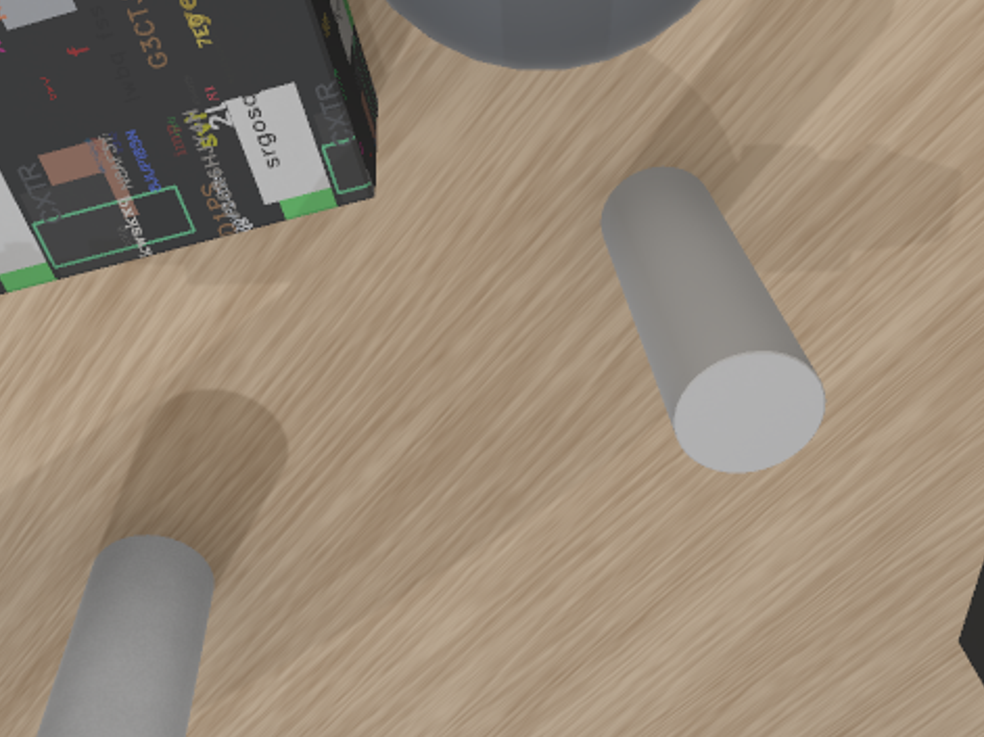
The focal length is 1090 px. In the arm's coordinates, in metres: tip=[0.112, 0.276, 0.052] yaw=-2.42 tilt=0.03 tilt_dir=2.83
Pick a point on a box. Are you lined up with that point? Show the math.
Box: pixel (78, 21)
Where the gripper would land: (407, 106)
Gap right in the image ≈ -0.050 m
Gap up in the image ≈ 0.032 m
Image right, in the arm's axes = (cos(yaw), sin(yaw)) = (cos(-2.42), sin(-2.42)) = (-0.751, -0.661)
Image up, in the arm's axes = (-sin(yaw), cos(yaw)) = (0.661, -0.751)
Move = gap right × image right + gap up × image up = -0.050 × (-0.751, -0.661) + 0.032 × (0.661, -0.751) = (0.059, 0.009) m
Goal = tip + move = (0.112, 0.276) + (0.059, 0.009) = (0.171, 0.285) m
Distance to move = √(0.059² + 0.009²) = 0.060 m
Lined up (within 0.02 m)? 0.060 ≥ 0.02, so no
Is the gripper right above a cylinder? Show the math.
Cylinder: pixel (709, 326)
Where the gripper would land: (407, 106)
Gap right in the image ≈ 0.048 m
Gap up in the image ≈ -0.015 m
Image right, in the arm's axes = (cos(yaw), sin(yaw)) = (cos(-2.42), sin(-2.42)) = (-0.751, -0.661)
Image up, in the arm's axes = (-sin(yaw), cos(yaw)) = (0.661, -0.751)
Move = gap right × image right + gap up × image up = 0.048 × (-0.751, -0.661) + (-0.015) × (0.661, -0.751) = (-0.046, -0.020) m
Goal = tip + move = (0.112, 0.276) + (-0.046, -0.020) = (0.066, 0.256) m
Distance to move = √((-0.046)² + (-0.020)²) = 0.050 m
Lined up (within 0.02 m)? 0.050 ≥ 0.02, so no
